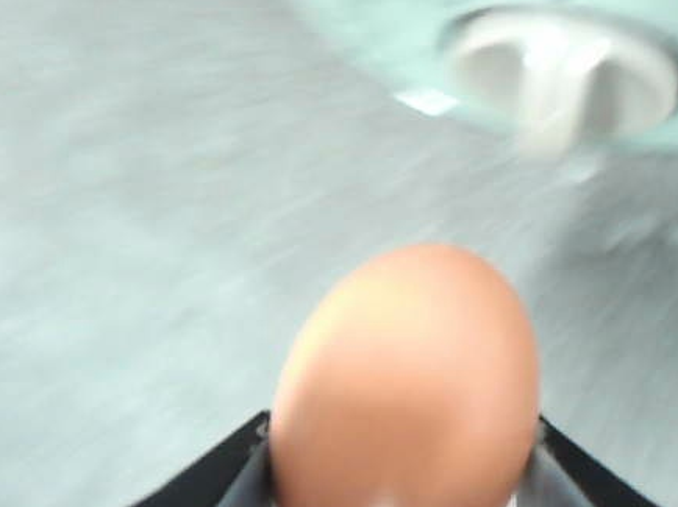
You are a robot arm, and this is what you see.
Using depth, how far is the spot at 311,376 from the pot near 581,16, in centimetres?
6.5 cm

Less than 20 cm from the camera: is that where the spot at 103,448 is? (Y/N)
N

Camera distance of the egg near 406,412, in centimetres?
9.8 cm

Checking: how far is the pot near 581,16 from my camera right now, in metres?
0.099 m

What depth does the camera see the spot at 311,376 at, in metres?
0.107 m

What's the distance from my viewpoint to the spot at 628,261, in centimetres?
19.0 cm

